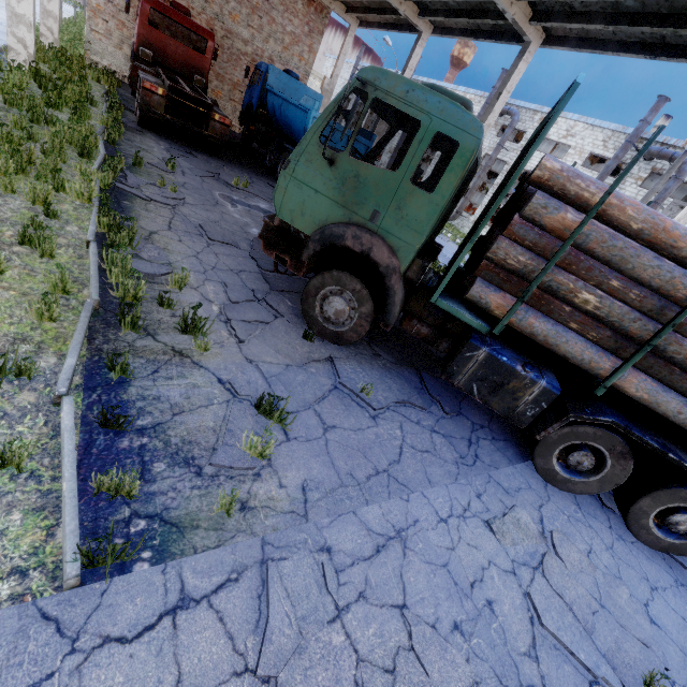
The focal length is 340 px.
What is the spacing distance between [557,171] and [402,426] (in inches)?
142

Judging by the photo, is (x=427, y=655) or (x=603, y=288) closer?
(x=427, y=655)

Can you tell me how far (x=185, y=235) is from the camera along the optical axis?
6676mm

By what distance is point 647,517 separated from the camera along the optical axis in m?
5.07

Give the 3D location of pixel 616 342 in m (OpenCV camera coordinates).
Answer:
(3.45, -0.01, 4.34)

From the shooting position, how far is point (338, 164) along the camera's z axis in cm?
467

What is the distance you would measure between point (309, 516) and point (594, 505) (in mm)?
4995

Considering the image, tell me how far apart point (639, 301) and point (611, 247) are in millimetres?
801

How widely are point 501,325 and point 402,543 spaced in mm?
2860

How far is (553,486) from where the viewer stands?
17.7 feet

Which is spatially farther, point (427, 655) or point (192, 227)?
point (192, 227)

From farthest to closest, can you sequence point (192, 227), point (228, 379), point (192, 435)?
1. point (192, 227)
2. point (228, 379)
3. point (192, 435)

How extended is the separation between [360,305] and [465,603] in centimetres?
383

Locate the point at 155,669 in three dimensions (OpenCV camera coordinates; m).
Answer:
(-1.10, 1.91, 2.01)

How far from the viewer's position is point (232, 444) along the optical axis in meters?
3.36

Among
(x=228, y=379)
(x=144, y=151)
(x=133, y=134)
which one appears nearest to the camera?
(x=228, y=379)

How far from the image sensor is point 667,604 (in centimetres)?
439

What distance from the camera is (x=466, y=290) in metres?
4.94

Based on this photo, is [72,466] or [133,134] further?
[133,134]

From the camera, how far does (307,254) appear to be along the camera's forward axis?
5230 mm

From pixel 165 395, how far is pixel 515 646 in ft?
13.3

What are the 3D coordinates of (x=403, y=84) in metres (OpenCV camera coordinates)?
(0.72, -3.14, 4.16)

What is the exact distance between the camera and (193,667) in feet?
6.85
